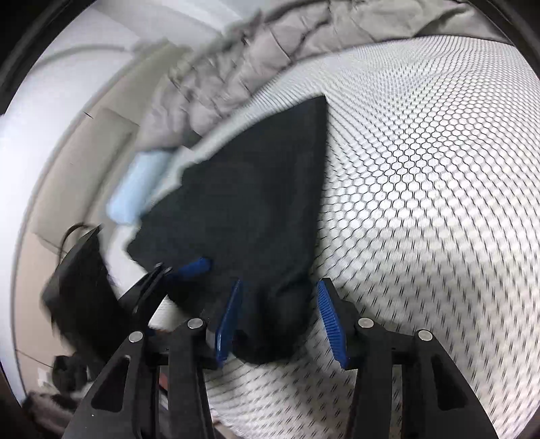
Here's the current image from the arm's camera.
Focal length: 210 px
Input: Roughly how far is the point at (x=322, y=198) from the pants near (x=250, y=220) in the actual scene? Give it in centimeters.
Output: approx 7.5 centimeters
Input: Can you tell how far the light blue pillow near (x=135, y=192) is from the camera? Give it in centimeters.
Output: I'd say 76.0 centimeters.
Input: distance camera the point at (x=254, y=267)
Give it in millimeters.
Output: The depth is 179 millimeters.
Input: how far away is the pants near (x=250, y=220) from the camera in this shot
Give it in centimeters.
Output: The pants near (x=250, y=220) sits about 21.1 centimeters away.
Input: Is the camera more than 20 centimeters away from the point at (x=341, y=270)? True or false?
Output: false
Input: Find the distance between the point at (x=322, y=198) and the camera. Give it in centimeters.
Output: Close to 18.3 centimeters.
